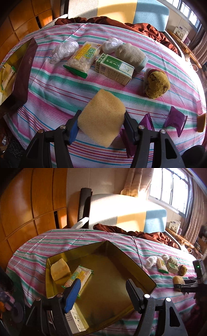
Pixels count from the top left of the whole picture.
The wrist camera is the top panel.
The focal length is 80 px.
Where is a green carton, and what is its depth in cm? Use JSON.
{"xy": [114, 69], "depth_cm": 13.2}
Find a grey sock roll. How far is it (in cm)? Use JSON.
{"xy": [130, 56], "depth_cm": 14.8}
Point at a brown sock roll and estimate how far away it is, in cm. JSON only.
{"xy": [157, 84], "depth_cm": 11.3}
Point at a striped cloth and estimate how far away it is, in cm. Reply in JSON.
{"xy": [58, 93], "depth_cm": 13.7}
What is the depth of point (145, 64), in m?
0.150
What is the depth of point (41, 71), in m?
0.157
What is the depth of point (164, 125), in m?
0.122
